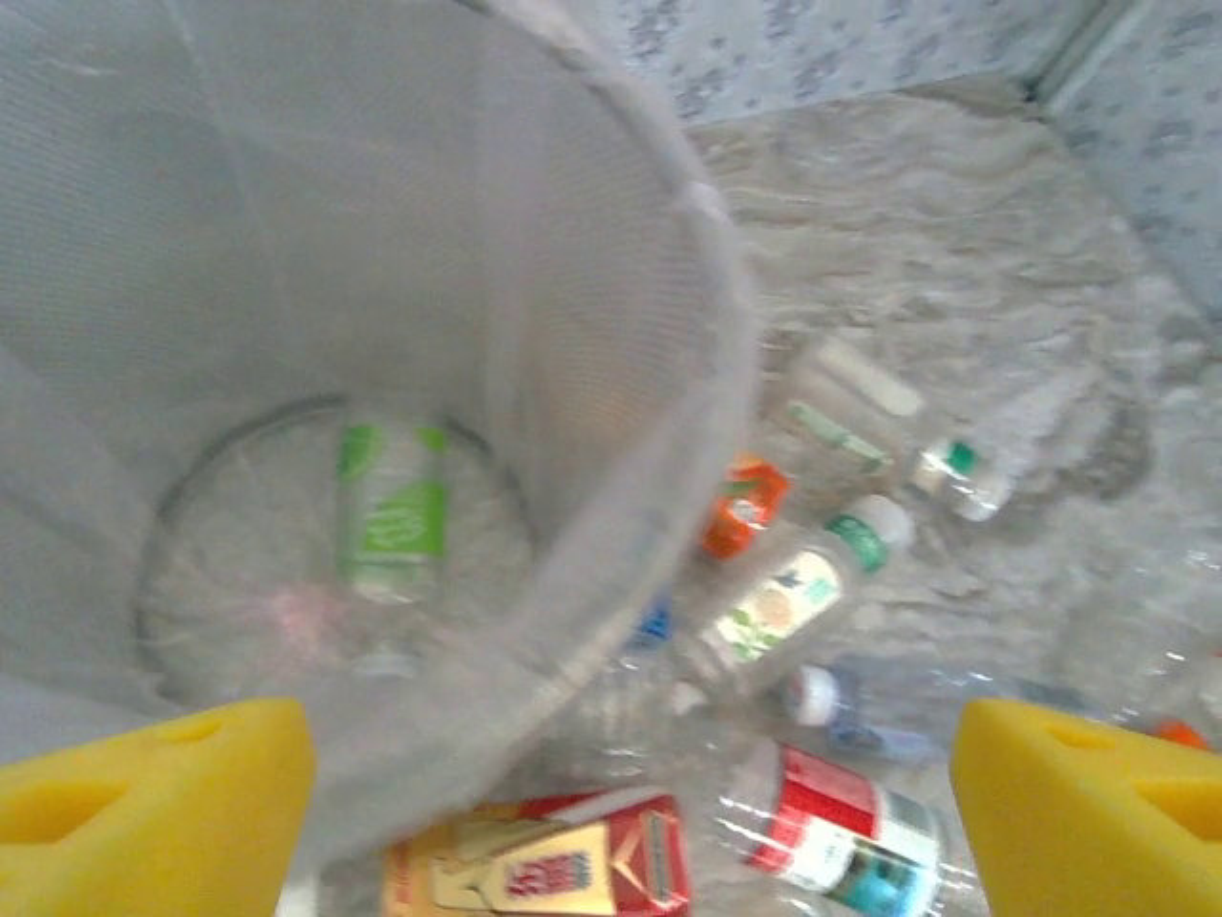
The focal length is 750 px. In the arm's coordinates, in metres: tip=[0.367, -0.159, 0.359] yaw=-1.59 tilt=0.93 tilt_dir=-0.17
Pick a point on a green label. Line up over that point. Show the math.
Green label: at (392, 514)
Spot straight below the gripper: (508, 812)
Offset right in the image ~ -0.070 m
Offset up in the image ~ 0.138 m
Image right, in the arm's axes = (cos(yaw), sin(yaw)) = (cos(-1.59), sin(-1.59)) = (-0.019, -1.000)
Image up, in the arm's axes = (-sin(yaw), cos(yaw)) = (1.000, -0.019)
Move = offset right * image right + offset up * image up = -0.070 * (-0.019, -1.000) + 0.138 * (1.000, -0.019) = (0.139, 0.067) m
Target = tip + move = (0.367, -0.159) + (0.139, 0.067) = (0.506, -0.092) m
Distance to move = sqrt(0.139**2 + 0.067**2) = 0.154 m
Lined up before the move (within 0.02 m)? 0.154 >= 0.02, so no
